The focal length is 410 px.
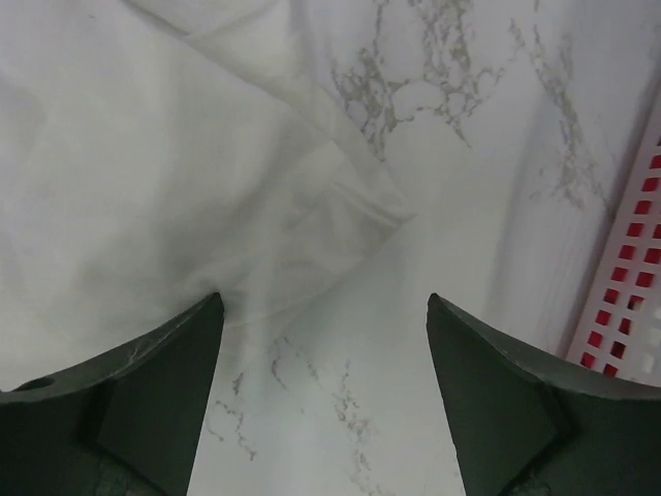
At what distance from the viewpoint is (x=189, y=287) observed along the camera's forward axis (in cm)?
15.1

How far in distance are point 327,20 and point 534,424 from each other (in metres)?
0.145

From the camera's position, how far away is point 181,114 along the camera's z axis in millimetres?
141

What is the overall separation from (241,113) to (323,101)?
3.2cm

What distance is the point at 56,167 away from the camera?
0.435ft

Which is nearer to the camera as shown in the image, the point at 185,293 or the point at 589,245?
the point at 185,293

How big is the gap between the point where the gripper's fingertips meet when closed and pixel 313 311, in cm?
1.9

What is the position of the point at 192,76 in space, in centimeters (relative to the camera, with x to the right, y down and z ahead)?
(-4.7, -6.0, 14.0)

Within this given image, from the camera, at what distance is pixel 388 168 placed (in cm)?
16.6

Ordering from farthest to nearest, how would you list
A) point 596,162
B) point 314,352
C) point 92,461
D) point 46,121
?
point 596,162 > point 314,352 > point 46,121 > point 92,461

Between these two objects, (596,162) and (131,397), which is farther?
(596,162)

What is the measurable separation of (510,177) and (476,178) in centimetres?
1.8

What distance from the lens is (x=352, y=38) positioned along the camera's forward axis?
0.153 m

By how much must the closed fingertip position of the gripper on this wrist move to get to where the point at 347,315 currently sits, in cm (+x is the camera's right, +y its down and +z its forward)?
(1.0, 0.8, 2.2)

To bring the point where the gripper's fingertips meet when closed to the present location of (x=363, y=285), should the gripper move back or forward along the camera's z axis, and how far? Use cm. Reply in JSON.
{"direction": "forward", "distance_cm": 2.2}

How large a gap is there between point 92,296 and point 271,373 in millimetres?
73

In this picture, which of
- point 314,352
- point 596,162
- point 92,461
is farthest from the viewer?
point 596,162

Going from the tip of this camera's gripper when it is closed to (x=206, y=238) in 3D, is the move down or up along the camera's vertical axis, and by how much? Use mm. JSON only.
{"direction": "up", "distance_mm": 25}

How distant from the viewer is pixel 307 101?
6.00 inches

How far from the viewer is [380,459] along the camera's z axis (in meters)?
0.187

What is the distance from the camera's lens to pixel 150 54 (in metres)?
0.135

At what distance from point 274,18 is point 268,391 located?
5.66 inches

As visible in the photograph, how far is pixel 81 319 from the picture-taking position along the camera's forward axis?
14.3 cm

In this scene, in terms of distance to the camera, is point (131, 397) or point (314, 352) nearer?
point (131, 397)

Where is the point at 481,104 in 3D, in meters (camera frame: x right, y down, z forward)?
(0.066, -0.062, 0.173)

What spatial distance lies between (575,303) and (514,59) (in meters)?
0.123

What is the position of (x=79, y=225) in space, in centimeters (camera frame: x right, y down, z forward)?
(-8.6, -0.8, 13.8)
